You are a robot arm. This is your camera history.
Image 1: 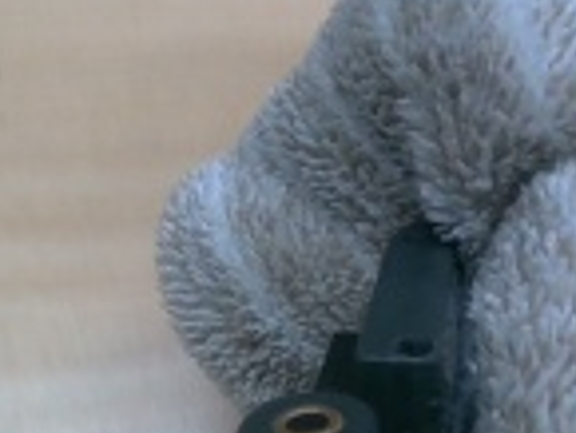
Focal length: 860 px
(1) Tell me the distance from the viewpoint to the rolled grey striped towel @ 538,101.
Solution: 0.090 m
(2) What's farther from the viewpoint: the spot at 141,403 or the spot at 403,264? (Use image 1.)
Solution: the spot at 141,403
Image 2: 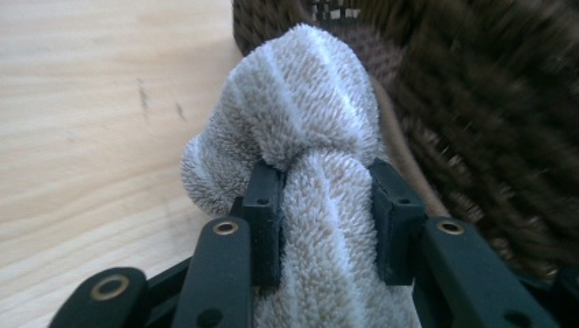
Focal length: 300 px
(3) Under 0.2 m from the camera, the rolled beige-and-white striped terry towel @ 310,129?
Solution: yes
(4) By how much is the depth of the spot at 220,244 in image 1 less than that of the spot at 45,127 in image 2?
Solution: 0.050 m
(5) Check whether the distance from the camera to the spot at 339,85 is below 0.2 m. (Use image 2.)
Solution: yes
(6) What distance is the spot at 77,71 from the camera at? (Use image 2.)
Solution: 0.204 m
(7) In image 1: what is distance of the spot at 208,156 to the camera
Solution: 0.175 m
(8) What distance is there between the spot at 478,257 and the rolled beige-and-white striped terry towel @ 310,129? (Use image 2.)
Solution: 0.052 m
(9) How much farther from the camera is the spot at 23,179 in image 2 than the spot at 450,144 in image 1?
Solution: 0.058 m
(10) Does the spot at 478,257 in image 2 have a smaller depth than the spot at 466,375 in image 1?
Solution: yes
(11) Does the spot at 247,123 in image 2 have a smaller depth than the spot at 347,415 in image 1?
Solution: no
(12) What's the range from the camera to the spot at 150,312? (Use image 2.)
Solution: 0.063 m
